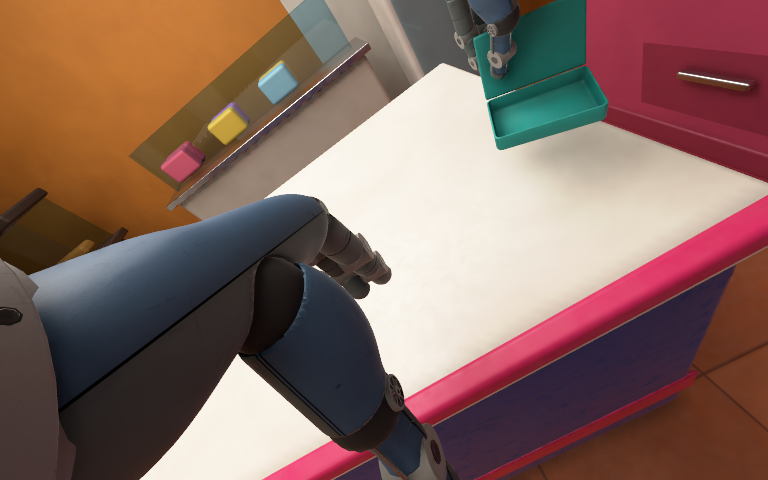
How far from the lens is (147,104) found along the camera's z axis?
2508mm

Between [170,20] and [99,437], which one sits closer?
[99,437]

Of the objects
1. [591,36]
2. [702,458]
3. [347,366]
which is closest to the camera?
[347,366]

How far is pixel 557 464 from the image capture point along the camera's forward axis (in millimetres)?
996

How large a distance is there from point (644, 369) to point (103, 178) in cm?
389.5

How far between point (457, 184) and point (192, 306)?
0.608m

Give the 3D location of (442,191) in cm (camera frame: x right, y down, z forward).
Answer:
(12.7, -10.5, 64.6)

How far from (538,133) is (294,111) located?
7.306 ft

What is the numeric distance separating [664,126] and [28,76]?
4.090 meters

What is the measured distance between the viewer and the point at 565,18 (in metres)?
0.421

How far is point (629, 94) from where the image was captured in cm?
143.1

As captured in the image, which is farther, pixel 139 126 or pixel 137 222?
pixel 137 222

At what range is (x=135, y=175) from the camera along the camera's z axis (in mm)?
2811

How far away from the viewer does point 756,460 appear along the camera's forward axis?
2.622 ft

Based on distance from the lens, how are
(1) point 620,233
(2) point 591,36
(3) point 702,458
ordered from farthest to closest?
(2) point 591,36 > (3) point 702,458 > (1) point 620,233

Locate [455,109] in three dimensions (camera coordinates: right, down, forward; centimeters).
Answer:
(19.8, -36.1, 82.1)

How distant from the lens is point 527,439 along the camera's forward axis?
733mm

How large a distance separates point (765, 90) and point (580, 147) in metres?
1.045

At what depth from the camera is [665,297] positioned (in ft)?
1.057

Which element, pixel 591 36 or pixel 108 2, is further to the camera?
pixel 108 2

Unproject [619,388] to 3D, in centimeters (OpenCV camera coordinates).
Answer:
(52.6, 33.2, 66.4)

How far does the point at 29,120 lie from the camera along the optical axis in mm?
2374

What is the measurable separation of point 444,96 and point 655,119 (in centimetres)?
119.1
